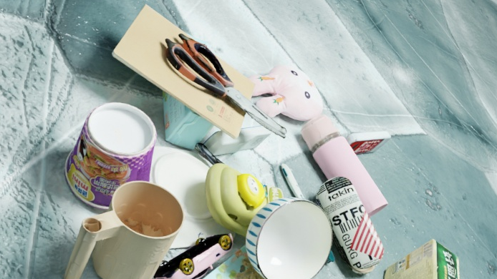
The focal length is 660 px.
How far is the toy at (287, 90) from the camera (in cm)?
119.5
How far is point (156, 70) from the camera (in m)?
0.958
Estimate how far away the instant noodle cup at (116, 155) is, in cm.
80.9
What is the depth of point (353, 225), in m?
1.048
